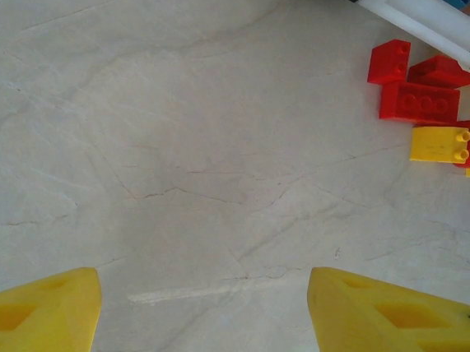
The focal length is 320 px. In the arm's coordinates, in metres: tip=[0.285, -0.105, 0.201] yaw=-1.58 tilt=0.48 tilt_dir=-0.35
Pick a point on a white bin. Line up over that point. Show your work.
White bin: pixel (412, 5)
Spot straight below the gripper: (165, 204)
Gap right in the image ~ 0.197 m
Gap up in the image ~ 0.161 m
Image right, in the arm's axes = (cos(yaw), sin(yaw)) = (cos(-1.58), sin(-1.58)) = (-0.009, -1.000)
Image up, in the arm's axes = (-sin(yaw), cos(yaw)) = (1.000, -0.009)
Move = gap right * image right + gap up * image up = 0.197 * (-0.009, -1.000) + 0.161 * (1.000, -0.009) = (0.159, -0.198) m
New position = tip + move = (0.285, -0.105) + (0.159, -0.198) = (0.444, -0.303) m
Distance to move = sqrt(0.159**2 + (-0.198)**2) = 0.254 m
Lined up to begin with (within 0.02 m)? 0.254 >= 0.02, so no
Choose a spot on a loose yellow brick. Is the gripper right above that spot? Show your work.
Loose yellow brick: pixel (439, 144)
Spot straight below the gripper: (165, 204)
Gap right in the image ~ 0.243 m
Gap up in the image ~ 0.050 m
Image right, in the arm's axes = (cos(yaw), sin(yaw)) = (cos(-1.58), sin(-1.58)) = (-0.009, -1.000)
Image up, in the arm's axes = (-sin(yaw), cos(yaw)) = (1.000, -0.009)
Move = gap right * image right + gap up * image up = 0.243 * (-0.009, -1.000) + 0.050 * (1.000, -0.009) = (0.048, -0.243) m
New position = tip + move = (0.285, -0.105) + (0.048, -0.243) = (0.333, -0.348) m
Distance to move = sqrt(0.048**2 + (-0.243)**2) = 0.248 m
Lined up (within 0.02 m)? 0.248 >= 0.02, so no
